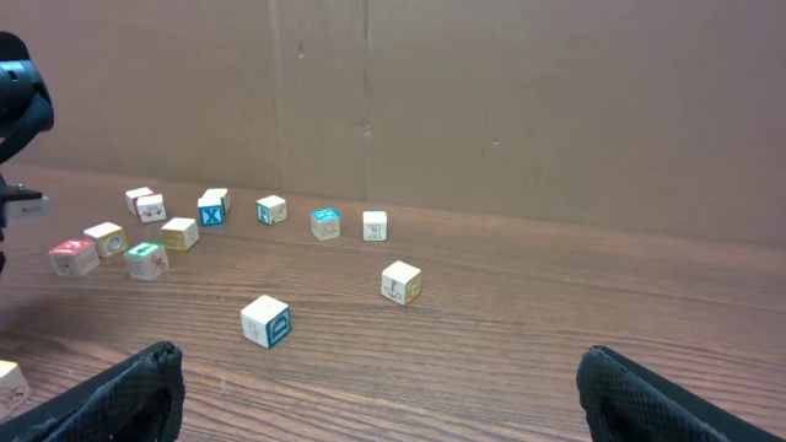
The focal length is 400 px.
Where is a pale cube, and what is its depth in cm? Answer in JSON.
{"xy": [145, 259], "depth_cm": 42.4}
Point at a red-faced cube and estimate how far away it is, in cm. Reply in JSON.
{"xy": [75, 255], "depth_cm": 42.8}
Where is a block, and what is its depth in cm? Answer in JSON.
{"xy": [265, 319], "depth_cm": 33.9}
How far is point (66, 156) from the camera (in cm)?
76.4
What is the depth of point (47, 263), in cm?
46.0
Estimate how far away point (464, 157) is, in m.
0.594
